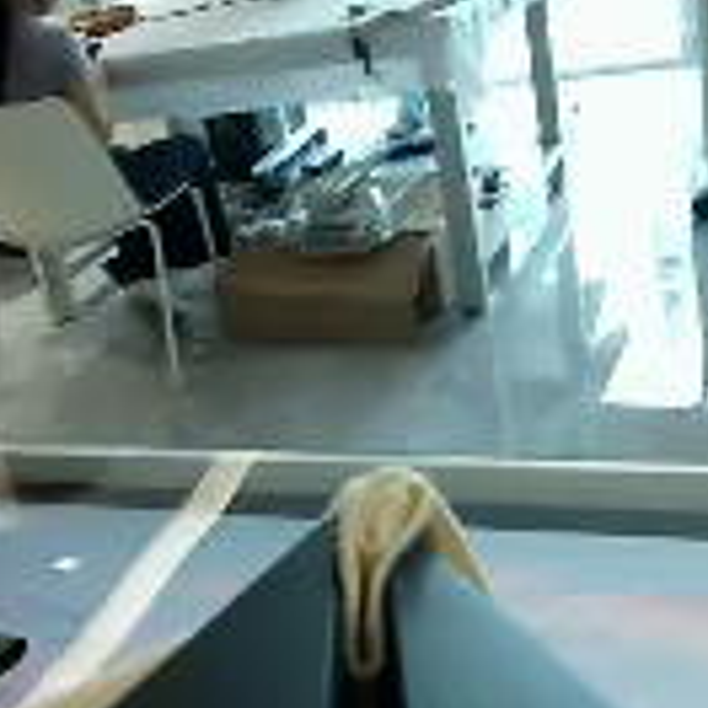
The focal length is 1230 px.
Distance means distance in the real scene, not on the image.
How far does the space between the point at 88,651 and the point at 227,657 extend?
1.098 m

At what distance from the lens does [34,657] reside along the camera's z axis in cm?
116.7

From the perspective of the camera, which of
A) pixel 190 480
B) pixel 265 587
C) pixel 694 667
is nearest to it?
pixel 265 587

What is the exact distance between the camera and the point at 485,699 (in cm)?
11.2

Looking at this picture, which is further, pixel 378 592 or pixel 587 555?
pixel 587 555

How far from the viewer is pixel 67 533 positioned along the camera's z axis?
1.368 m

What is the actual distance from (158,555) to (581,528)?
44.4cm

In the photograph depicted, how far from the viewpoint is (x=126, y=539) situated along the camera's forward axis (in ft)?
4.399

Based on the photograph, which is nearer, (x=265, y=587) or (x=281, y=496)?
(x=265, y=587)

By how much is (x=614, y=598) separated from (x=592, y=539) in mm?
96

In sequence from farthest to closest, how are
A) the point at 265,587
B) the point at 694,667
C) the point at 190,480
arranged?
the point at 190,480 → the point at 694,667 → the point at 265,587

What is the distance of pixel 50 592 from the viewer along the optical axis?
1260 millimetres

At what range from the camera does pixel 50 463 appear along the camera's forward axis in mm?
1488

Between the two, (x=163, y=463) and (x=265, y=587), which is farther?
(x=163, y=463)

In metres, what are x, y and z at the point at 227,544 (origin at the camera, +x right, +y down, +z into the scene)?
(-0.134, 0.203, 1.296)

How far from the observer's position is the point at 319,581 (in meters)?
0.141

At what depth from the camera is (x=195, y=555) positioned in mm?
1284

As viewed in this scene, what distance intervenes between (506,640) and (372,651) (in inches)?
0.92

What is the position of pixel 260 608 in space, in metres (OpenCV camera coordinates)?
(-0.010, 0.028, 0.133)

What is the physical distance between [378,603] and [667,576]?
102.6 centimetres

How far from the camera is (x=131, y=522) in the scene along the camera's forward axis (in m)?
1.368

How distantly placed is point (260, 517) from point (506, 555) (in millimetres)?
288

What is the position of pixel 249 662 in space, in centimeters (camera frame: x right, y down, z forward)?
(-1.0, 3.0, 11.9)
